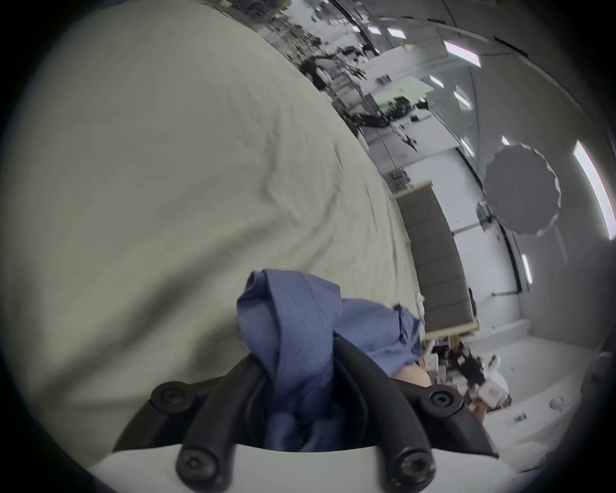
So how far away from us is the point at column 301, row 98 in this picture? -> 42.2 cm.
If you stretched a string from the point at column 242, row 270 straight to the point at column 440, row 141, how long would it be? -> 349.6 cm.
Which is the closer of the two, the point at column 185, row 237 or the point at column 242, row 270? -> The point at column 185, row 237.
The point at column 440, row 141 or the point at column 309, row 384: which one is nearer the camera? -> The point at column 309, row 384.
